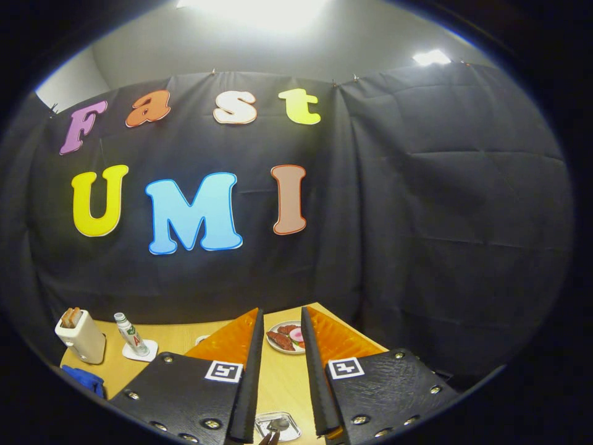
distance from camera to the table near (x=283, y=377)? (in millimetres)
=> About 396 mm
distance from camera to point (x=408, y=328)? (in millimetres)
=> About 686 mm
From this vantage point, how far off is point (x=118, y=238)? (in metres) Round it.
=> About 0.53 m
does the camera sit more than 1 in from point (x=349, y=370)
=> Yes
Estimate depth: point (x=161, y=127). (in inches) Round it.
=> About 23 in
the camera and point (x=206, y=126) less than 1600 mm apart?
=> Yes
